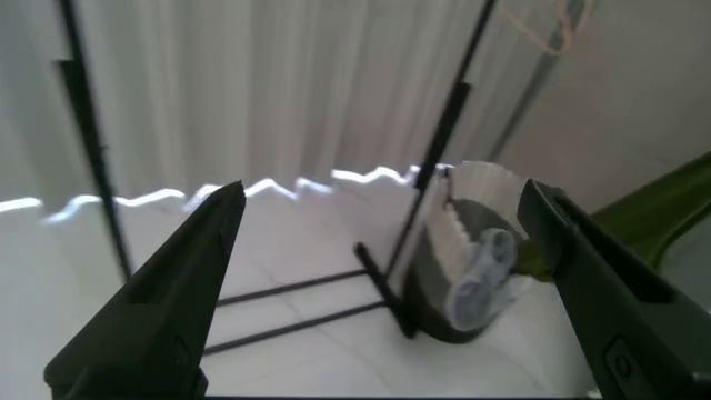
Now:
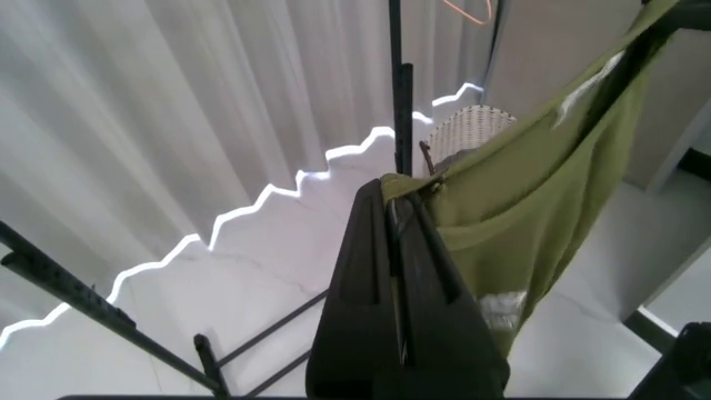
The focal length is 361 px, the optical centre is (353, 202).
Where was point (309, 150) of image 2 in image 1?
[322, 160]
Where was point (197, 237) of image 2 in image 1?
[180, 194]
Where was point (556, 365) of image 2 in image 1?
out of view
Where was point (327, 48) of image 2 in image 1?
[376, 74]
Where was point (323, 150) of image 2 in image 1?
[332, 166]
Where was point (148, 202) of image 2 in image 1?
[154, 137]
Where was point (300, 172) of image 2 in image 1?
[301, 178]
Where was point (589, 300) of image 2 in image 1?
[543, 381]
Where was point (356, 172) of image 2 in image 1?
[354, 198]
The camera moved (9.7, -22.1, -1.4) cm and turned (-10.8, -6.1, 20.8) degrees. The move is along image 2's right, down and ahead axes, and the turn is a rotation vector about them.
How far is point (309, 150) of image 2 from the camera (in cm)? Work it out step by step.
Same point in image 1: (322, 160)
Lens distortion: small
Without the rotation = (322, 160) rotated by (10.8, 6.1, -20.8) degrees = (334, 98)
Shift in y = 98 − 150 = -52 px
Pixels from centre = 98 − 202 = -104 px
Depth = (focal length × move down − pixels from centre × move ahead) ÷ shift = (361 × (-22.1) − (-104) × (-1.4)) ÷ (-52) = (-7978.1 − 145.6) ÷ (-52) = -8123.7 ÷ (-52) = 156.2 cm
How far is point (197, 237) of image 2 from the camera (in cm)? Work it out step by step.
Same point in image 1: (180, 194)
Lens distortion: small
Without the rotation = (180, 194) rotated by (10.8, 6.1, -20.8) degrees = (220, 182)
Shift in y = 182 − 237 = -55 px
Pixels from centre = 182 − 202 = -20 px
Depth = (focal length × move down − pixels from centre × move ahead) ÷ shift = (361 × (-22.1) − (-20) × (-1.4)) ÷ (-55) = (-7978.1 − 28) ÷ (-55) = -8006.1 ÷ (-55) = 145.6 cm
